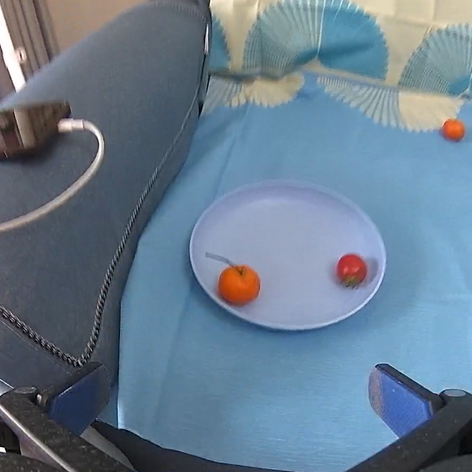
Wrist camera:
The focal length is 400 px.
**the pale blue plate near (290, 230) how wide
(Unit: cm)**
19.9cm

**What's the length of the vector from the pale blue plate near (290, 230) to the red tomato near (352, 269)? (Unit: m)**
0.088m

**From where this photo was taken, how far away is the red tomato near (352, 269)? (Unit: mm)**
380mm

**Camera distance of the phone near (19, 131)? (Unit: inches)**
11.5in

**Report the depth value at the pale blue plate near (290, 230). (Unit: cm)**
43.4cm

